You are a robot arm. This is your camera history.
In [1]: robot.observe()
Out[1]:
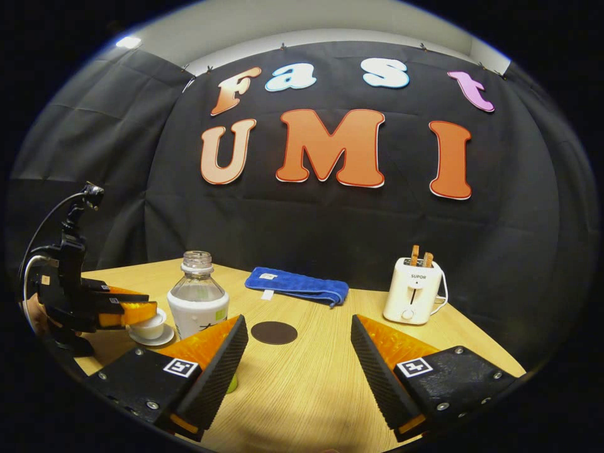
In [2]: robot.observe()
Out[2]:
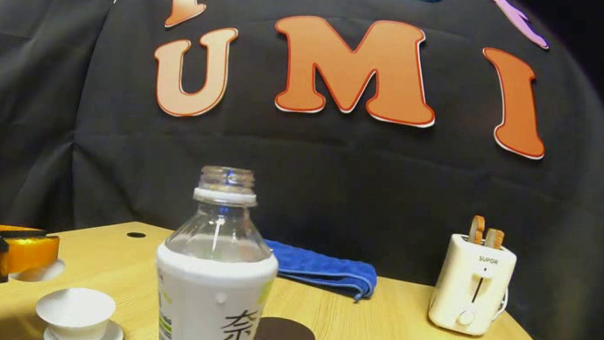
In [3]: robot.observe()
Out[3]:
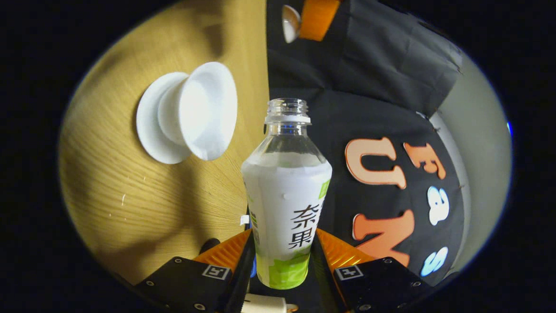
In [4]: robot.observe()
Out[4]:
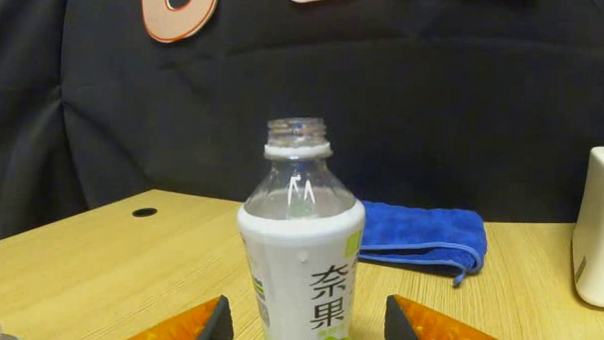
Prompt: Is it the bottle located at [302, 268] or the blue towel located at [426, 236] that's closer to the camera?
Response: bottle

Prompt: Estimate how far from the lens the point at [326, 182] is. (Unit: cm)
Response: 12.9

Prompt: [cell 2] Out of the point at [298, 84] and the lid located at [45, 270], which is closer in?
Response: lid located at [45, 270]

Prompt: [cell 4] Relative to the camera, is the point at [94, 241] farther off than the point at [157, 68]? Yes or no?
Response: No

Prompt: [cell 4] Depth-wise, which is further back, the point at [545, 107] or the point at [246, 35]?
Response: point at [246, 35]

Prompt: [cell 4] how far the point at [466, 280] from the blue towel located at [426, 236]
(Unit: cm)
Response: 7.6

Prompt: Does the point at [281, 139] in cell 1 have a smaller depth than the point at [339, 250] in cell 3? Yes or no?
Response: No

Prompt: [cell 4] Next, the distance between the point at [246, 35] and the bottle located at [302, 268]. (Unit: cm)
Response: 46.3

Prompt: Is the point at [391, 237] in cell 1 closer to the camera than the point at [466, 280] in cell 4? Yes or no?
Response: No

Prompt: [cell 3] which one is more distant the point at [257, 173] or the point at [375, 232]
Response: point at [375, 232]

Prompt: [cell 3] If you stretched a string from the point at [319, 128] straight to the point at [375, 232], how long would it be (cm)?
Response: 58.7

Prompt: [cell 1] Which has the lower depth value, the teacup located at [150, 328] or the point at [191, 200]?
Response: teacup located at [150, 328]

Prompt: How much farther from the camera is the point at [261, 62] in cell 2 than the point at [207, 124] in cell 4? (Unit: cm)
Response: 10.0

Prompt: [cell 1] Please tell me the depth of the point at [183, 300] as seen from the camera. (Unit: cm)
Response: 15.7

